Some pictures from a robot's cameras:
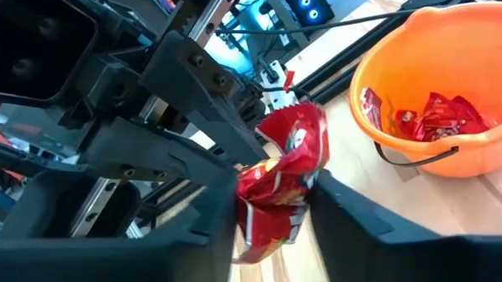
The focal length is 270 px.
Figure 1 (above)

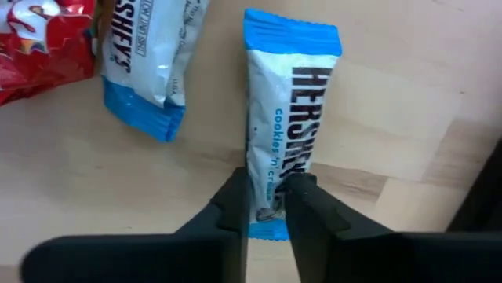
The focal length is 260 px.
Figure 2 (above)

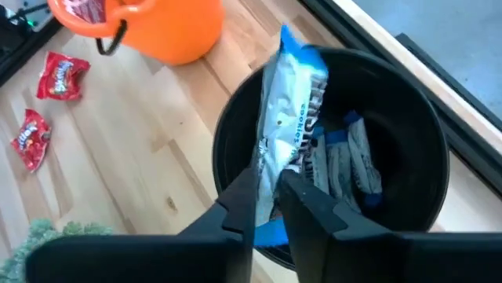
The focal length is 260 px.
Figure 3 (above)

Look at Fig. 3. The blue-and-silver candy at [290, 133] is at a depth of 4 inches.
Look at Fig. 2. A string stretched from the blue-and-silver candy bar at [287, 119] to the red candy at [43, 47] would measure 3 inches.
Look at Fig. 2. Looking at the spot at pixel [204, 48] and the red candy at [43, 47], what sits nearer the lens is the red candy at [43, 47].
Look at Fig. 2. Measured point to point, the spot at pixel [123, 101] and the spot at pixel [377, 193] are 5 inches apart.
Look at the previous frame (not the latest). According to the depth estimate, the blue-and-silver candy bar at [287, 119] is 3 inches from the camera.
